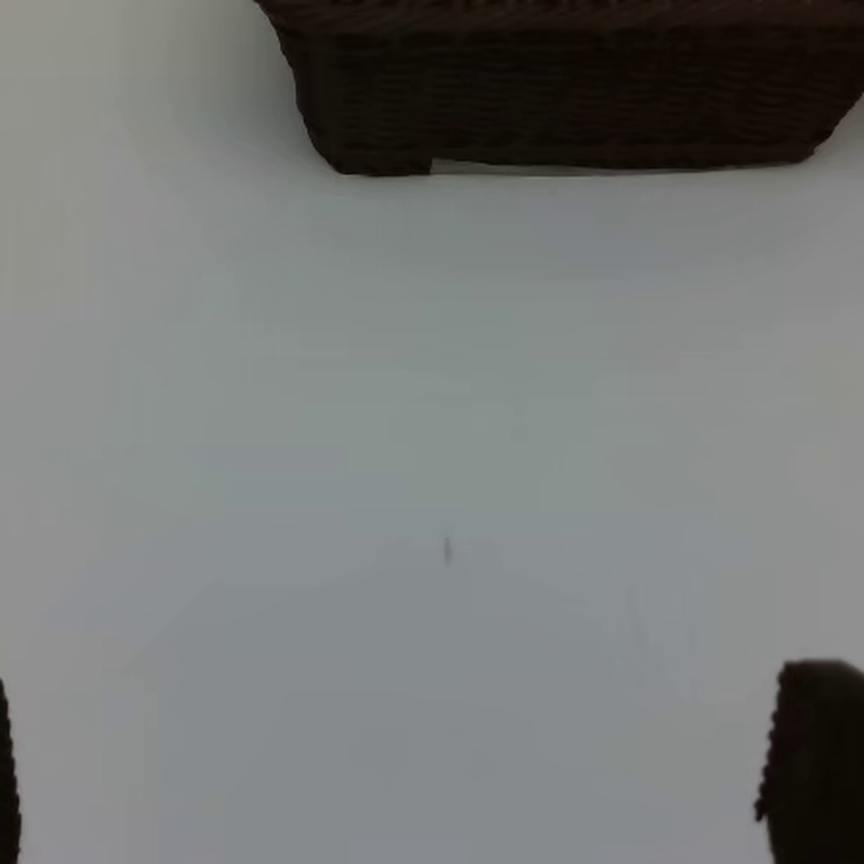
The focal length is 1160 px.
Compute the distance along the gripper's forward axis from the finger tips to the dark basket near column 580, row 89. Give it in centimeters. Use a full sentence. Depth-wise, along the approach, the dark basket near column 580, row 89 lies in front of the fingers by 40 cm.
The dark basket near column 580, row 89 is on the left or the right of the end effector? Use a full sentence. To line up with the dark basket near column 580, row 89, the gripper must shift right.
